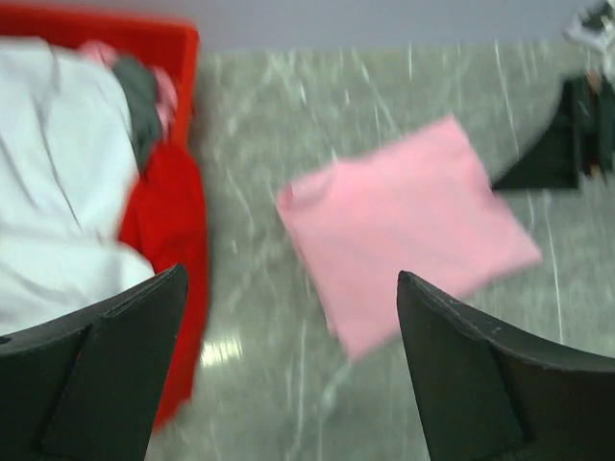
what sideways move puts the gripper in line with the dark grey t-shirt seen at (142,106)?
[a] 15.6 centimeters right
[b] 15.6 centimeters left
b
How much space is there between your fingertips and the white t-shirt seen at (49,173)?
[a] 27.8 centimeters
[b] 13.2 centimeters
a
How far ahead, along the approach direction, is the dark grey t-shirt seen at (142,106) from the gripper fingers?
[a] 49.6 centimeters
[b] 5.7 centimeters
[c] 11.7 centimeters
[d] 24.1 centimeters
d
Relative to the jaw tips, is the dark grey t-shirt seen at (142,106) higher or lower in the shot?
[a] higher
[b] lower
a
